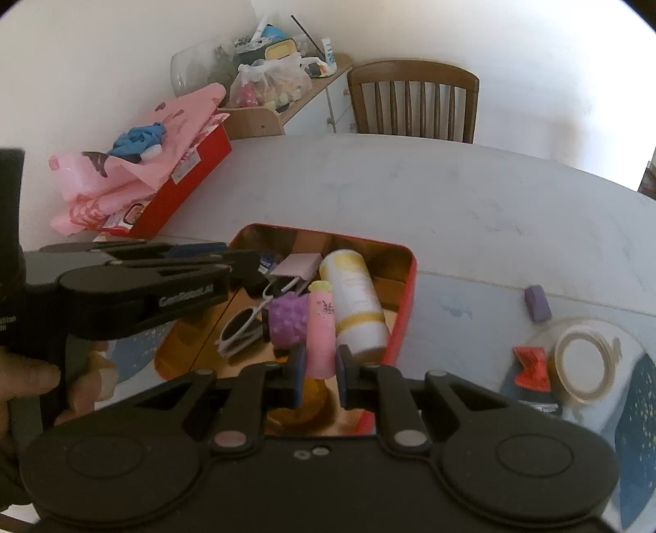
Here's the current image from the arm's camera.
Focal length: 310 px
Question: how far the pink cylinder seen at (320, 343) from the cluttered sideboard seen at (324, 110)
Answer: Taking depth into account, the pink cylinder seen at (320, 343) and the cluttered sideboard seen at (324, 110) are 811 mm apart.

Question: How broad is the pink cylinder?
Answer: The pink cylinder has a width of 14 mm.

